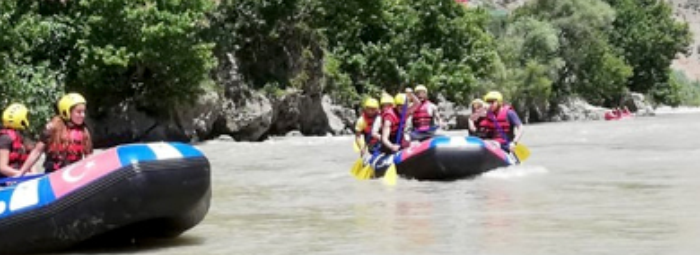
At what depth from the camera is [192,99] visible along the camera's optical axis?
42.9 meters

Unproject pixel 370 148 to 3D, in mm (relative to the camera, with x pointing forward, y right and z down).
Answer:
(22816, 322, 329)

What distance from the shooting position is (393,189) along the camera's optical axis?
2006cm

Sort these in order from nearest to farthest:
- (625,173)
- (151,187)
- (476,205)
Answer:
(151,187) → (476,205) → (625,173)

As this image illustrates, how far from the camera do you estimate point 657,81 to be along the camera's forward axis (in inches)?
3155

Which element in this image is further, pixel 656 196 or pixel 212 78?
pixel 212 78

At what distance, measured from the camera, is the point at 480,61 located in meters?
55.1

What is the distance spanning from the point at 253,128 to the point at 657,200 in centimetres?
3058

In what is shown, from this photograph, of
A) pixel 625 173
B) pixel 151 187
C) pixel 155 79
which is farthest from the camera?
pixel 155 79

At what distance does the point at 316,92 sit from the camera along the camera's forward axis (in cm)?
5098

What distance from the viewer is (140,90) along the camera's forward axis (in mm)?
42066

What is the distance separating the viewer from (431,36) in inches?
2163

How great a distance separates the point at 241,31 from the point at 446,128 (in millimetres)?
10832

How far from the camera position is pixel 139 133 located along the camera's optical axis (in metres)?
42.3

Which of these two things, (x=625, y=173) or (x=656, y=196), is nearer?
(x=656, y=196)

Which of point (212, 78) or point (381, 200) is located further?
point (212, 78)

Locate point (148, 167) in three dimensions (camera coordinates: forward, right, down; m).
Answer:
(11.99, -1.70, 0.34)

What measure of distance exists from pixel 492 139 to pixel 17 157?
10.6 metres

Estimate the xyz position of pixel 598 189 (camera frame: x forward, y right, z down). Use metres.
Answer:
(19.53, 3.32, 0.84)

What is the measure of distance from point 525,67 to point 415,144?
41005mm

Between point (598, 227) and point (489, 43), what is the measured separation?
140 feet

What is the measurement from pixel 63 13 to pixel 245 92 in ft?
27.2

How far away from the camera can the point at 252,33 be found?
1951 inches
